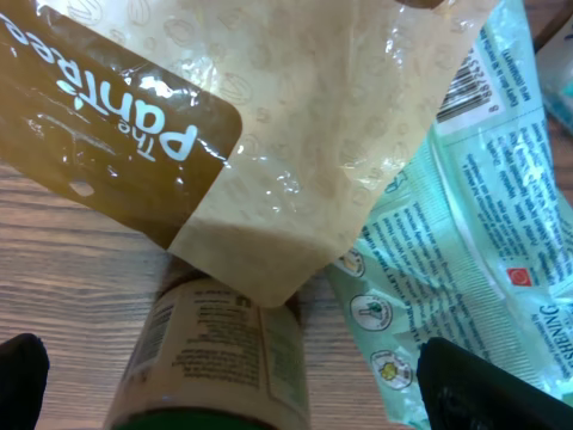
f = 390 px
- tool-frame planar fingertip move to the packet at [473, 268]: Right 6.4 cm, up 1.5 cm.
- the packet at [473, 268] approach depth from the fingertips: 1.7 cm.
